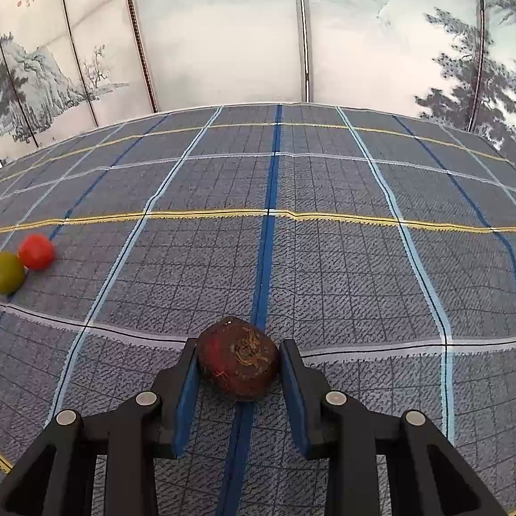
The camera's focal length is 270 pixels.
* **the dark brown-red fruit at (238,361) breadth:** 1.4in
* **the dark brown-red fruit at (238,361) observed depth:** 4.0in
